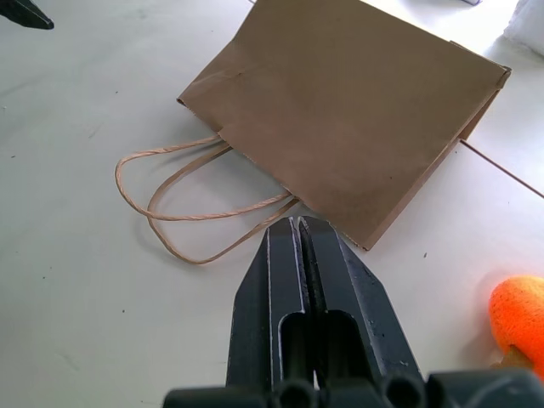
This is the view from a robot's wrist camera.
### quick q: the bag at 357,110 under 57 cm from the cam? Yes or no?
yes

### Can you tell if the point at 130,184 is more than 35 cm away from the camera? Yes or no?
no

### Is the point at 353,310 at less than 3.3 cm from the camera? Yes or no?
no

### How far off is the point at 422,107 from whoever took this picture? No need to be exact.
23 cm

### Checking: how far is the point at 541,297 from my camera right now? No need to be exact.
18 cm

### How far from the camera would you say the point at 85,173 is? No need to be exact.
26 cm

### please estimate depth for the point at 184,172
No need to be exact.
27 cm

